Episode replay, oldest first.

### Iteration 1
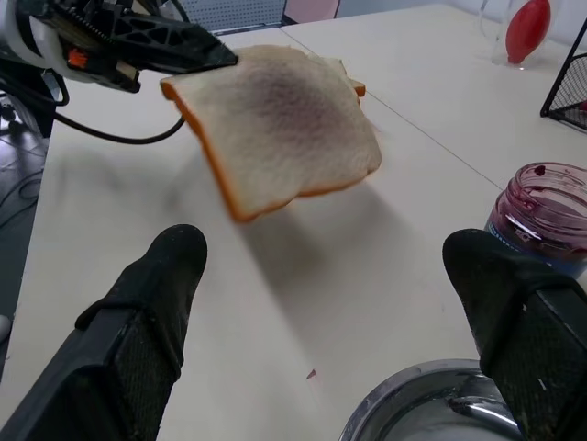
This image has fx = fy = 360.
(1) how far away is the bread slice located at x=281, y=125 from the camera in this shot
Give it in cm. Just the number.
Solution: 22.0
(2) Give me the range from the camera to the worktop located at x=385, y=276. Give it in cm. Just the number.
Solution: 24.8
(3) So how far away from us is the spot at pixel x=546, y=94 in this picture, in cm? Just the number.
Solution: 46.5
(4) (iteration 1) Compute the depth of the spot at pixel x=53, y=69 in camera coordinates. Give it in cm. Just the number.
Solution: 24.5
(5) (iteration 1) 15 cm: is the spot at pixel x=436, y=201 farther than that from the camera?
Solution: Yes

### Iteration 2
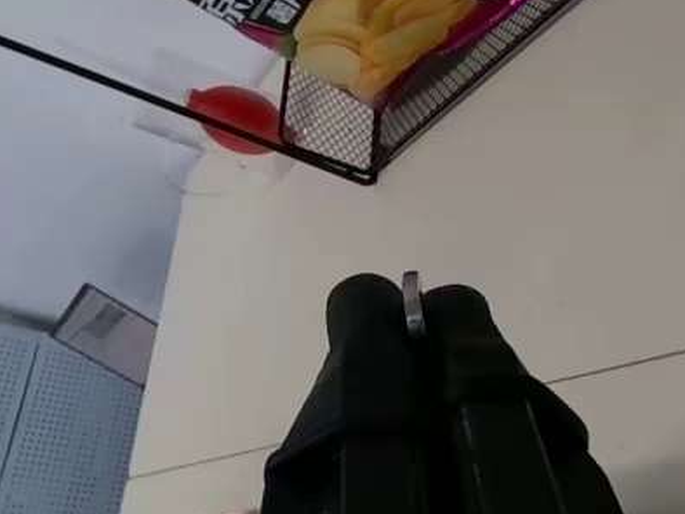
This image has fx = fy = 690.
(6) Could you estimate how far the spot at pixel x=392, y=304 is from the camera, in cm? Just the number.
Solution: 9.2
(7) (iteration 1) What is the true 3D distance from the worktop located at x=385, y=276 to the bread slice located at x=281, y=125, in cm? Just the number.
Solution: 12.3
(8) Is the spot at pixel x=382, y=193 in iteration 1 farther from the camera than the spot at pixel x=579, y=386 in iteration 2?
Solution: Yes
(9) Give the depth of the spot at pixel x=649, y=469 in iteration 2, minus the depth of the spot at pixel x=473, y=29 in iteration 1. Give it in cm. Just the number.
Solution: -47.2
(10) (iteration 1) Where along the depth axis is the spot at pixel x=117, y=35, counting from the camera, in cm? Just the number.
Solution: 21.4
